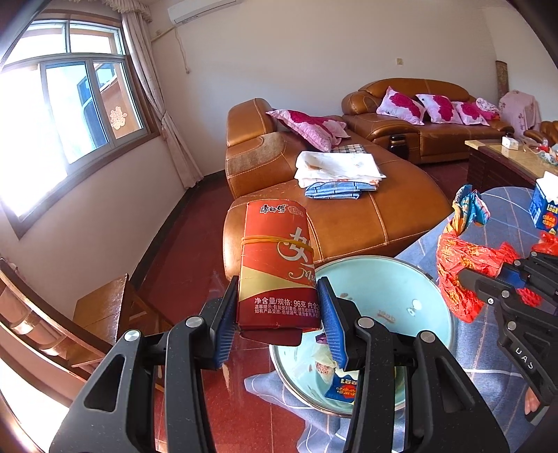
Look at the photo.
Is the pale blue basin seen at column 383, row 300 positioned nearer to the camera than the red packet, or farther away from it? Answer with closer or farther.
farther
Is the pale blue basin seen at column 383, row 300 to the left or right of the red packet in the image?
right
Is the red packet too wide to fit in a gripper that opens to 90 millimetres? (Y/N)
N
